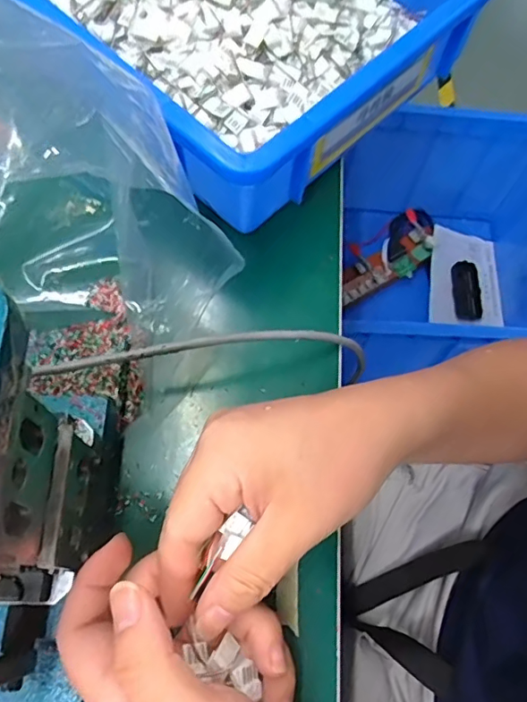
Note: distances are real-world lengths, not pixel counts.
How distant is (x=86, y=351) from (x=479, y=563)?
0.337 m

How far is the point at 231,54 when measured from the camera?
0.390 meters

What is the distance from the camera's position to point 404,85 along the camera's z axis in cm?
39.5

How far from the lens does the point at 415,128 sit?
2.855 feet

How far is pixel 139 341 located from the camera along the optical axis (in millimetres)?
335

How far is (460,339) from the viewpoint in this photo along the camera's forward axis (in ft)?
2.269

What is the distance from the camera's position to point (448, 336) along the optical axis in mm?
688

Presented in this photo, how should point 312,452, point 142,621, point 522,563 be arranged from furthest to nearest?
point 522,563, point 312,452, point 142,621

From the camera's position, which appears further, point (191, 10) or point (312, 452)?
point (191, 10)

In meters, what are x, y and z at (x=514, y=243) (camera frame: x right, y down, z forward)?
(0.521, -0.218, 1.076)

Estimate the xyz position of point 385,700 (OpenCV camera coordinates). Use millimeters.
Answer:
(104, 301, 407)

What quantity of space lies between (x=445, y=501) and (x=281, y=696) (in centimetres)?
29.4

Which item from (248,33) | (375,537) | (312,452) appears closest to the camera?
(312,452)

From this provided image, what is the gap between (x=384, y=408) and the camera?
0.233m

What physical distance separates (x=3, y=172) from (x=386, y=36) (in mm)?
303

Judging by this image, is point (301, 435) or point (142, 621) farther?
point (301, 435)

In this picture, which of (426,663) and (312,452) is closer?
(312,452)

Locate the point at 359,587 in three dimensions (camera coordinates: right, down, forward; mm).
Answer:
(93, 229, 472)

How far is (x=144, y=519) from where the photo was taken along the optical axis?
0.958ft

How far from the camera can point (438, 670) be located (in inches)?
14.06

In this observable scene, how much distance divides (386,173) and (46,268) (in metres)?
0.760

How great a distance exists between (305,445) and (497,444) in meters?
0.173

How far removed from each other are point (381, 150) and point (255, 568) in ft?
2.821
